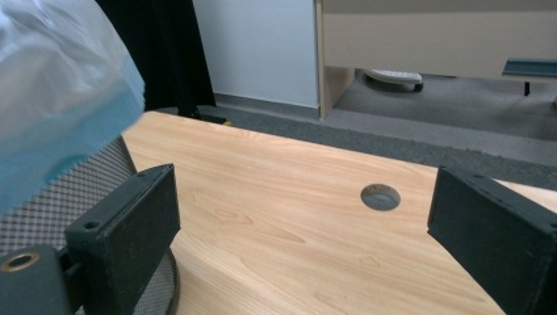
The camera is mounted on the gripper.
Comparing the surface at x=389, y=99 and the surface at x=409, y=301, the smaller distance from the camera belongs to the surface at x=409, y=301.
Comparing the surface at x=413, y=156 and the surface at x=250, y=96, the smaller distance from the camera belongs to the surface at x=413, y=156.
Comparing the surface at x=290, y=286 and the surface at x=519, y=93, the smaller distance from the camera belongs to the surface at x=290, y=286.
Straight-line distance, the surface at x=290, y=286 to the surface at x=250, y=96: 1.67 m.
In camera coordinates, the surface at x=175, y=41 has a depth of 1.46 m.
